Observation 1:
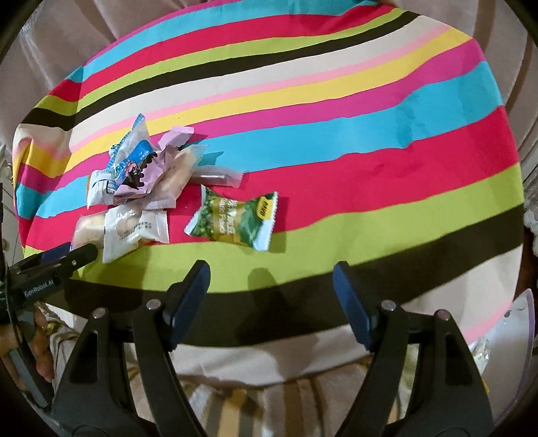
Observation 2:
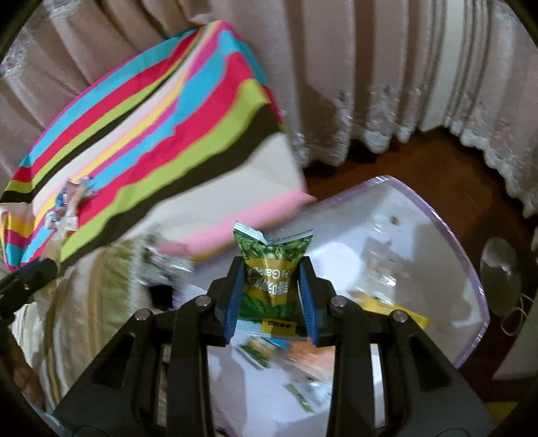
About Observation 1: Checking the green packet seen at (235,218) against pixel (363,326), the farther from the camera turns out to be the green packet seen at (235,218).
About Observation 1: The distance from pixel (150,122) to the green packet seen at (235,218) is 25.4 cm.
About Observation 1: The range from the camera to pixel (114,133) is 27.0 cm.
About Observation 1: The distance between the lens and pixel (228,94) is 27.6 cm.
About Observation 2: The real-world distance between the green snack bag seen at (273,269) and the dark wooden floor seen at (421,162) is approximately 124.9 cm.
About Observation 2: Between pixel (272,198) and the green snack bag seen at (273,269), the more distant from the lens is pixel (272,198).
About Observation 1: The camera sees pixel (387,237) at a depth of 15.2 cm.
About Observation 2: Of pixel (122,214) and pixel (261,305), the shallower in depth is pixel (261,305).
